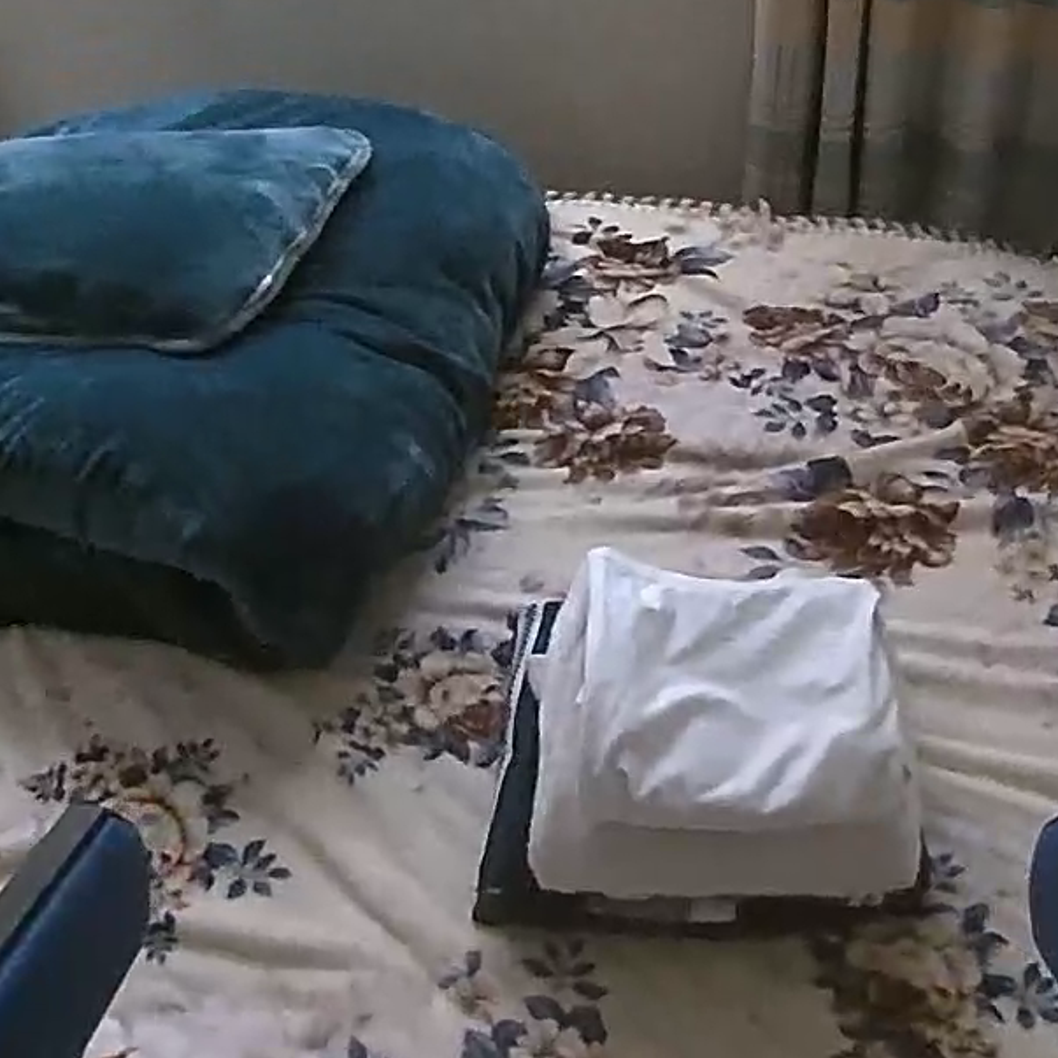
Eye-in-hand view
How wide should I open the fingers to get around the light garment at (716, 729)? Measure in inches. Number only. 8.9
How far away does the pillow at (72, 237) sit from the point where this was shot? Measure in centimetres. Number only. 93.6
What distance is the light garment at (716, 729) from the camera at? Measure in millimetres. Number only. 639
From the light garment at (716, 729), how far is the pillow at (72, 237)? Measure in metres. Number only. 0.761
